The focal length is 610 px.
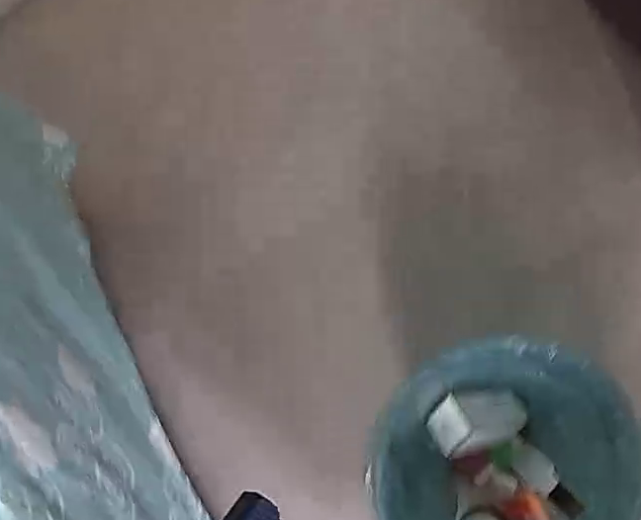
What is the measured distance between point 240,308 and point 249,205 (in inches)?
6.35

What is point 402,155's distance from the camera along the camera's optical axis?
906 millimetres

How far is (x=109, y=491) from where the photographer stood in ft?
1.818

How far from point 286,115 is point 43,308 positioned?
0.499m

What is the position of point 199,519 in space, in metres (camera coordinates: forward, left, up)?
(0.674, 0.159, -0.296)

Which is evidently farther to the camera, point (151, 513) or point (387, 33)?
point (387, 33)

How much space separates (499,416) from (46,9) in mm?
1323

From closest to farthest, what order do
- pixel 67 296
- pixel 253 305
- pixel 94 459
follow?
pixel 94 459 < pixel 67 296 < pixel 253 305

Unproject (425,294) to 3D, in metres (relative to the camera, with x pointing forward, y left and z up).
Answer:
(0.828, -0.145, -0.047)

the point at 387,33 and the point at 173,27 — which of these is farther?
the point at 173,27

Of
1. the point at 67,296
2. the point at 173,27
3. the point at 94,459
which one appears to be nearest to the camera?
the point at 94,459

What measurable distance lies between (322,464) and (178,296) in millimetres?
332

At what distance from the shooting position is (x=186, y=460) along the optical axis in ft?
2.711

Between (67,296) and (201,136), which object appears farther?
(201,136)

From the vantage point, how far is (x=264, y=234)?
913mm

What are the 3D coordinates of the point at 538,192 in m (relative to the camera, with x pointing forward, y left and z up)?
(0.838, -0.309, 0.103)

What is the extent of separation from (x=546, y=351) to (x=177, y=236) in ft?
2.049

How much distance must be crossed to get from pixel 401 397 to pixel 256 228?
0.461 m

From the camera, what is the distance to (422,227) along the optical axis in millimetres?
860

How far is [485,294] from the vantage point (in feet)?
2.652

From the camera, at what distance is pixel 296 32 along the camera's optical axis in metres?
1.036

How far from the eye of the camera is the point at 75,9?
122.4 centimetres

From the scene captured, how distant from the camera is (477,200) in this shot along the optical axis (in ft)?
2.805
